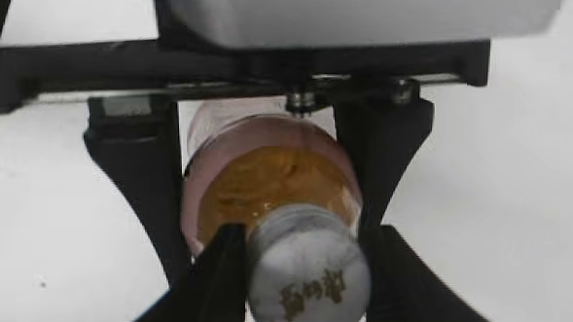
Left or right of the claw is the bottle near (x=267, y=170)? That's left.
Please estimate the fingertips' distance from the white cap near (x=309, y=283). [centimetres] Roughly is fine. 2 centimetres, roughly.
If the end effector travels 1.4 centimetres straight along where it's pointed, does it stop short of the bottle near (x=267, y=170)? Yes.
